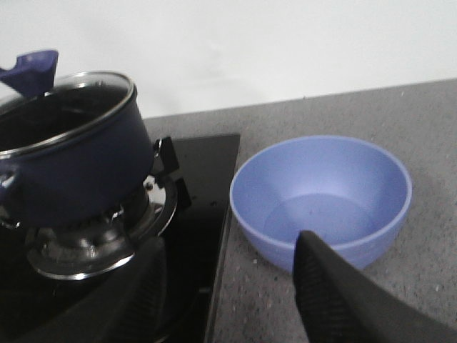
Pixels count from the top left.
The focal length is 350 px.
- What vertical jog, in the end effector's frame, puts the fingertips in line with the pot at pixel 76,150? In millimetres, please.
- 22mm down
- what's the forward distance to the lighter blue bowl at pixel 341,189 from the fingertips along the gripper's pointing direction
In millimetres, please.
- about 233mm
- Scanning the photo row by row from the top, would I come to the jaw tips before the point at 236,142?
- no
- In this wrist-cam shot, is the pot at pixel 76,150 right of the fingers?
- no
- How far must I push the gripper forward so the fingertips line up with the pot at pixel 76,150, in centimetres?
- about 18.3cm
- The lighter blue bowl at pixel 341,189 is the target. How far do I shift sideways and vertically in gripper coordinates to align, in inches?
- 4.6in right; 3.2in down
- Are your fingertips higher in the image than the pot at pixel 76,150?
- no
